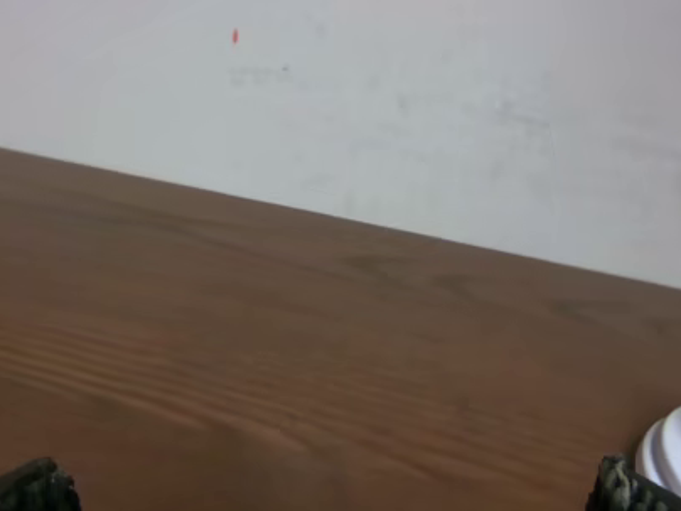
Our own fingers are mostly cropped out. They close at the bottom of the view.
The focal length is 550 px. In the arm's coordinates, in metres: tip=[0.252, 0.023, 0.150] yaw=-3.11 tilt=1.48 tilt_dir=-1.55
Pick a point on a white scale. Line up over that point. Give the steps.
White scale: pixel (680, 464)
Spot straight below the gripper: below the picture
Offset right in the picture ~ 0.214 m
Offset up in the picture ~ 0.149 m
Picture right, in the arm's axes = (cos(yaw), sin(yaw)) = (cos(-3.11), sin(-3.11)) = (-1.000, -0.032)
Picture up, in the arm's axes = (-sin(yaw), cos(yaw)) = (0.032, -1.000)
Move = offset right * picture right + offset up * picture up = 0.214 * (-1.000, -0.032) + 0.149 * (0.032, -1.000) = (-0.209, -0.156) m
New position = tip + move = (0.252, 0.023) + (-0.209, -0.156) = (0.043, -0.133) m
Distance to move = sqrt((-0.209)**2 + (-0.156)**2) = 0.261 m
Lined up already (within 0.02 m)? 0.261 >= 0.02, so no
